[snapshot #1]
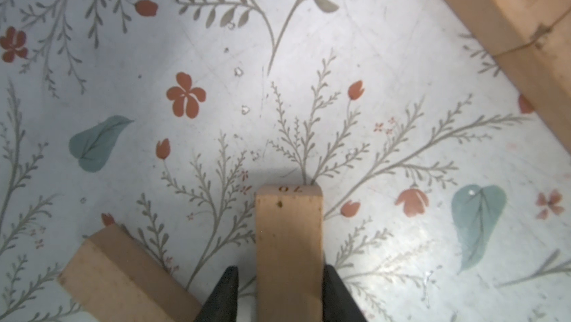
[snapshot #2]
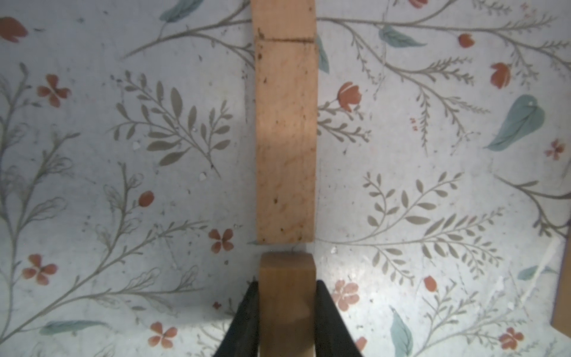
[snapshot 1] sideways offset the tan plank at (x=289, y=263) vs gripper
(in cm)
0.4cm right
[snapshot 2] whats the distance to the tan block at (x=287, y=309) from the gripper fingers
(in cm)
About 1.2cm
